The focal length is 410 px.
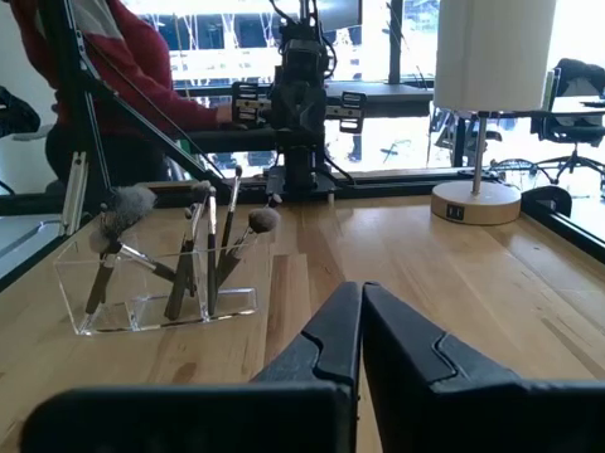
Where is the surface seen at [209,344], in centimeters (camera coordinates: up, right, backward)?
(-10.9, -8.5, -38.1)

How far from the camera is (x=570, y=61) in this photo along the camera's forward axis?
245.4 cm

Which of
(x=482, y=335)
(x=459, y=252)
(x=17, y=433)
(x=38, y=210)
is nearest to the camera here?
(x=17, y=433)

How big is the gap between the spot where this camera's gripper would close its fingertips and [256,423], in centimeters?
7.7

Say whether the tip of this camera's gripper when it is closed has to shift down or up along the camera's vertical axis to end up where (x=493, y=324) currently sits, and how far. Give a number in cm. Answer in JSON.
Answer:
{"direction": "down", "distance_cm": 7.6}

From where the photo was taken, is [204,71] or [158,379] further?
[204,71]

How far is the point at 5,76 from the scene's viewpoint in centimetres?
266.2

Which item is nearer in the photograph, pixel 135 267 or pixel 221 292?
pixel 135 267

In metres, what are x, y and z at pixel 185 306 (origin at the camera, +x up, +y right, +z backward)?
(-0.082, -0.119, -0.426)

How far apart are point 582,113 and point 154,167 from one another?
243.1 centimetres

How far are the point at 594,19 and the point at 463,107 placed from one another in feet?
10.300

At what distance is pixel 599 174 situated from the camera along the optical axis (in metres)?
3.303

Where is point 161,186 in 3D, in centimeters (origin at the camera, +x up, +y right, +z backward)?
(7.6, -26.6, -79.3)

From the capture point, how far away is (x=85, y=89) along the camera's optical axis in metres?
0.666

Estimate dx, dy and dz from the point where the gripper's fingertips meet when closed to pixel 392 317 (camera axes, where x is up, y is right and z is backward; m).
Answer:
(0.000, 0.001, 0.027)

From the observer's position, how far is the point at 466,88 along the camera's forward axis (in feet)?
1.788

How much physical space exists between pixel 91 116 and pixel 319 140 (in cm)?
37.9

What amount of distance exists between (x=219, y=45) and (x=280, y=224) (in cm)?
285.8

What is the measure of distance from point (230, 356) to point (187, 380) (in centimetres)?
4.1

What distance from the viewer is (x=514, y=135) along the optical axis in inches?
124.70

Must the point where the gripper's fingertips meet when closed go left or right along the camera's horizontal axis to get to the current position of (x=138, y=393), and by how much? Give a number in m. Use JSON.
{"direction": "left", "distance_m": 0.031}

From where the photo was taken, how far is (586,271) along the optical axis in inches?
18.30

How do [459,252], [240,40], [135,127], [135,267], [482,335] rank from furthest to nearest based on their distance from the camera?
[240,40] → [135,127] → [459,252] → [135,267] → [482,335]

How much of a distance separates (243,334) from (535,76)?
0.499m

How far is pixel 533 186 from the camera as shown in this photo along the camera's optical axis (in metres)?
0.652

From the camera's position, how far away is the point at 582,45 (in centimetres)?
279.6

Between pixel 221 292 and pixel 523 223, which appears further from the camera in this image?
pixel 523 223
